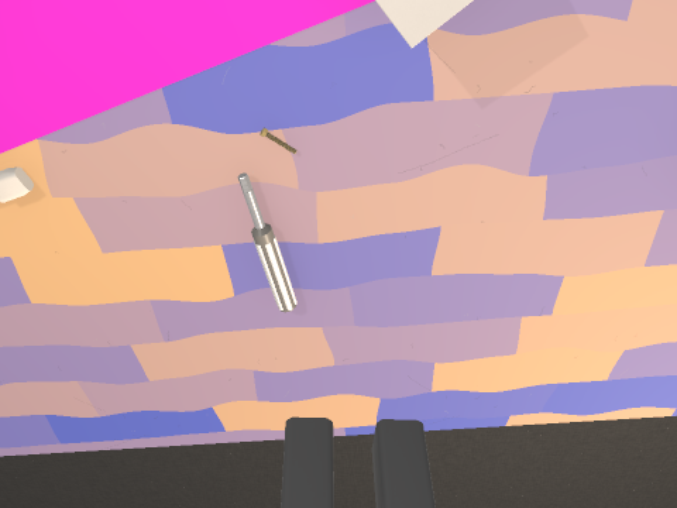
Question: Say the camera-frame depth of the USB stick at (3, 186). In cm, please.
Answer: Approximately 32.6 centimeters.

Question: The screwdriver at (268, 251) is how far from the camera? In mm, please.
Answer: 361 millimeters, roughly.

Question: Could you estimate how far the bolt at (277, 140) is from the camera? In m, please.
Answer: I'd estimate 0.322 meters.

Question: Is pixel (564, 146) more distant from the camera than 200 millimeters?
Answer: Yes.

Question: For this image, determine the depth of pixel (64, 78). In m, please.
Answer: I'd estimate 0.296 meters.

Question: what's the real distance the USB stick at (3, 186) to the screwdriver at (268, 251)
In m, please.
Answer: approx 0.157 meters

